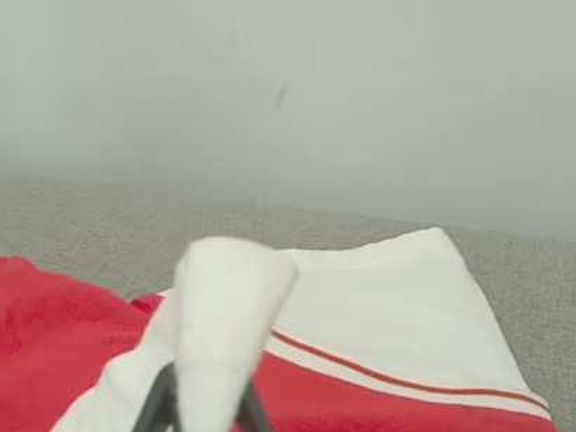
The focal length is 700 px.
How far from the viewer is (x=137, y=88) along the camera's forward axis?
1.767 ft

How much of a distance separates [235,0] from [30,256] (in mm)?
229

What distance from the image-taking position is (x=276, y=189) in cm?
54.3

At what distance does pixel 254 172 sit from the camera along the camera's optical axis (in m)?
0.54

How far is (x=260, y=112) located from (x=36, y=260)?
22.2 centimetres

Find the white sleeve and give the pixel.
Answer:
[225,294]

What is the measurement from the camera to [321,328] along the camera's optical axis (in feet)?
0.94

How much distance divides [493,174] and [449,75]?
73mm

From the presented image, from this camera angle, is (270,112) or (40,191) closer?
(40,191)

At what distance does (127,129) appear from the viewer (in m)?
0.56

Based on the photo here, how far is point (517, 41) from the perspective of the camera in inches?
17.62

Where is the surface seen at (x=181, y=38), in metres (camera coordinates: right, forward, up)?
(-0.076, 0.510, 0.122)

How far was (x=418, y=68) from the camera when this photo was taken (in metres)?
0.47

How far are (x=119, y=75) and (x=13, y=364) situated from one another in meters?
0.32

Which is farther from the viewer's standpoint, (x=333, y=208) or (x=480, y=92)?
(x=333, y=208)

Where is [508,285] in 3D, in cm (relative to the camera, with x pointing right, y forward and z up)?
(10.1, 32.6, -3.3)

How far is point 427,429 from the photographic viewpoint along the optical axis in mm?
227
